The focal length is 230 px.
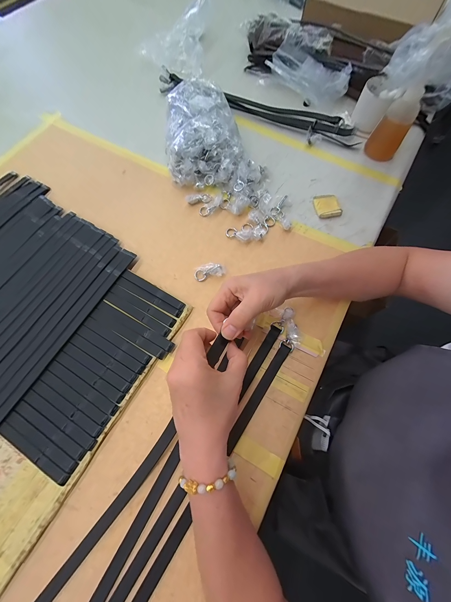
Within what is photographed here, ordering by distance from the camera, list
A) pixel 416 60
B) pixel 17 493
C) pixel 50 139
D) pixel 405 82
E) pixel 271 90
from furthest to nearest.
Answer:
pixel 271 90, pixel 50 139, pixel 405 82, pixel 416 60, pixel 17 493

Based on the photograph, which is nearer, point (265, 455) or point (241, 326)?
point (241, 326)

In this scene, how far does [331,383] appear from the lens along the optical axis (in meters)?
0.43

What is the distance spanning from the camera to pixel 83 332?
1.211 feet

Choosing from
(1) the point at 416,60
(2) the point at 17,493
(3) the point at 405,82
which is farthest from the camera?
(3) the point at 405,82

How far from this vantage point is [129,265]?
419 mm

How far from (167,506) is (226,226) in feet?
1.47

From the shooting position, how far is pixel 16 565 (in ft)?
0.89

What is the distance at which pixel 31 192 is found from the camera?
46.7 cm

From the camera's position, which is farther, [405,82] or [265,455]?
[405,82]

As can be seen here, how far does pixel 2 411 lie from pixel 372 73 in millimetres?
1006

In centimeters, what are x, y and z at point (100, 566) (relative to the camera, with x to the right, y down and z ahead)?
(-14.7, 31.3, 26.9)

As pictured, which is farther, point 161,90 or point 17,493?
point 161,90

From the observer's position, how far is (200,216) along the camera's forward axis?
463 millimetres

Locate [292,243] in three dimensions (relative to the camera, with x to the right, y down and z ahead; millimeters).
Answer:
(130, -111, 442)

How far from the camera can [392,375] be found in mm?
279

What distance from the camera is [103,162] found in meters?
0.52

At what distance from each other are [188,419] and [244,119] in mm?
653

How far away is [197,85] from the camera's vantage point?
1.702 ft

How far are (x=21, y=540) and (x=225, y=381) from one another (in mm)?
327

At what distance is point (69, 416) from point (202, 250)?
1.095 ft

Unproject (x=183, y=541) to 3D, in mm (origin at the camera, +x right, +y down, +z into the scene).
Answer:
(-52, 296, 281)

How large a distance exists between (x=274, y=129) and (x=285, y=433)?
25.41 inches
